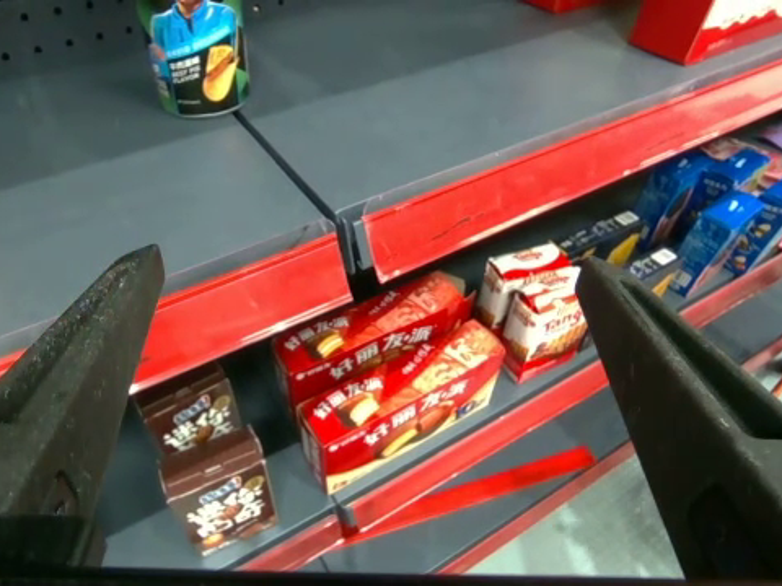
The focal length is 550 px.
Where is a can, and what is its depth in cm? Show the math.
Pixel: (194, 26)
Endpoints: (151, 60), (244, 52)
Apparent size = √((244 - 151)² + (60 - 52)²) = 93 px
True size ≈ 6.1 cm
Depth = focal length × true size / apparent size = 550 × 6.1 / 93 = 36.1 cm
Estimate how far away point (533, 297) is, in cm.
63.3
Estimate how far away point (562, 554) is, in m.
1.047
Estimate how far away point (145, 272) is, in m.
0.117
